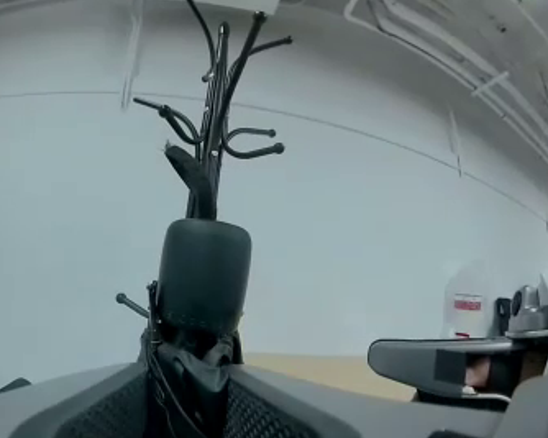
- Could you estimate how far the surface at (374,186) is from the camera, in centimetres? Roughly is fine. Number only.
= 201
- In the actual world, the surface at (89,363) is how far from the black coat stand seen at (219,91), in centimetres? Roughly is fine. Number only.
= 145
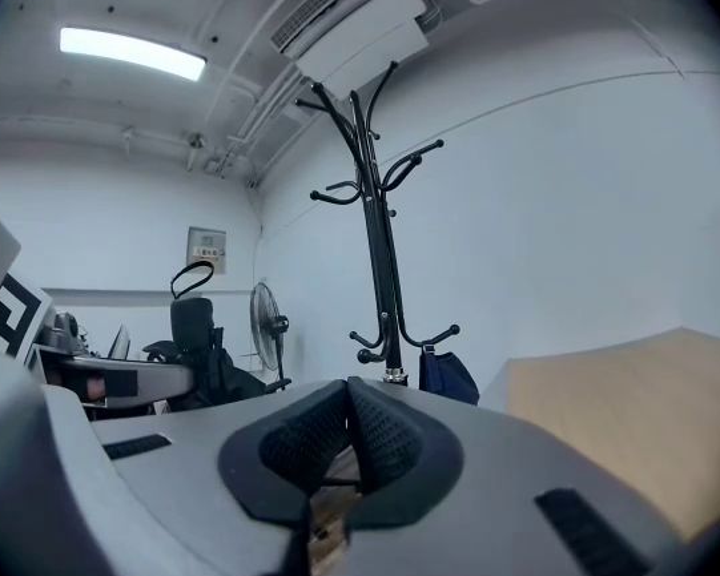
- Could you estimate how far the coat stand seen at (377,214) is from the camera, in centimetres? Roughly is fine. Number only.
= 46
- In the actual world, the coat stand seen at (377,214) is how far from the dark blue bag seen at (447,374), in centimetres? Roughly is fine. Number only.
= 39
